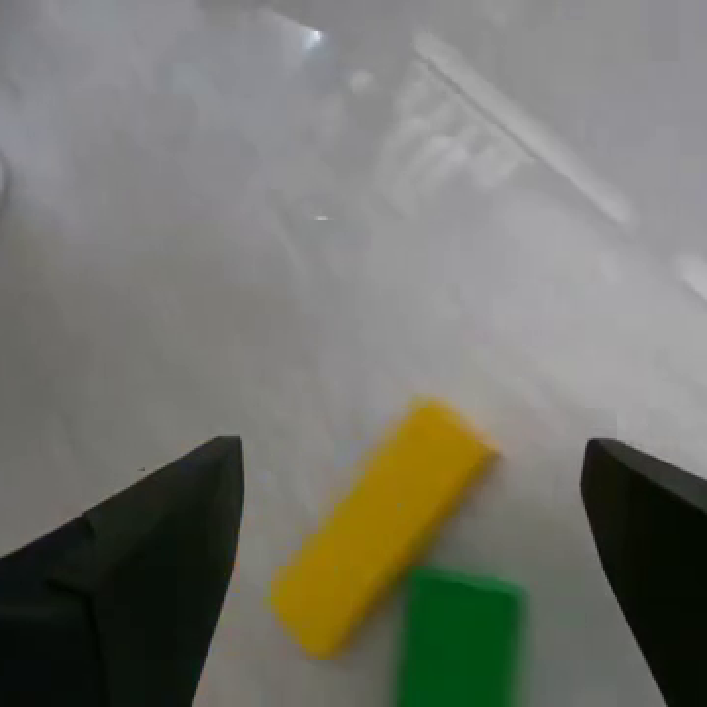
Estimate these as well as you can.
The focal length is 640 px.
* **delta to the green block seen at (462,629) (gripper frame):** 1.5 centimetres to the right, then 6.9 centimetres down, then 3.3 centimetres forward.
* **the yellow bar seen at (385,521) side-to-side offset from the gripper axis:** 0.4 centimetres to the left.
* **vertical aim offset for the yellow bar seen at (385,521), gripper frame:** 5.0 centimetres down.
